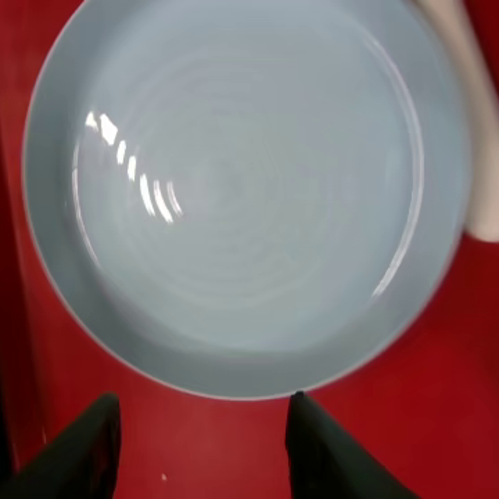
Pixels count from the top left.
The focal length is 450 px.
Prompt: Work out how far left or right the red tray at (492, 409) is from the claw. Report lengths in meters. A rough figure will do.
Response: 0.11 meters to the right or so.

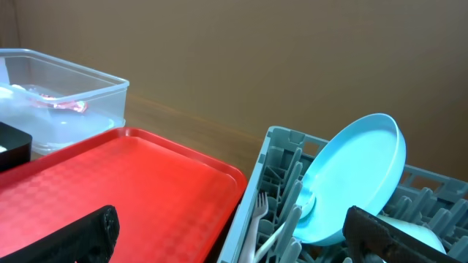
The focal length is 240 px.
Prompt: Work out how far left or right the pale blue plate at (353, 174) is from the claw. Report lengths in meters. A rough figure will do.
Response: 0.15 meters to the right or so.

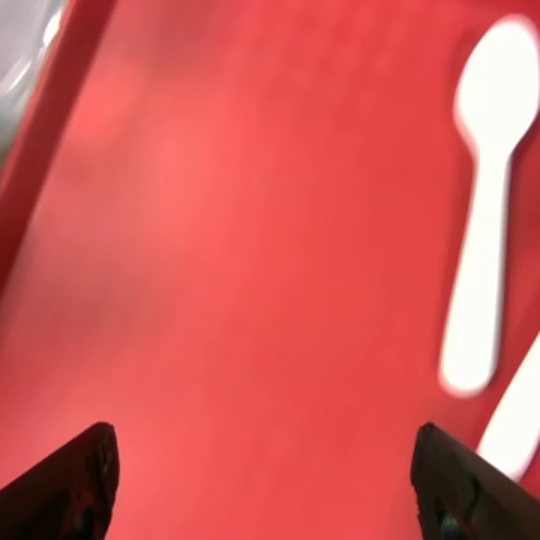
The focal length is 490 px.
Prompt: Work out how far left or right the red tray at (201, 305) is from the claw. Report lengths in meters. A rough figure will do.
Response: 0.03 meters to the left or so.

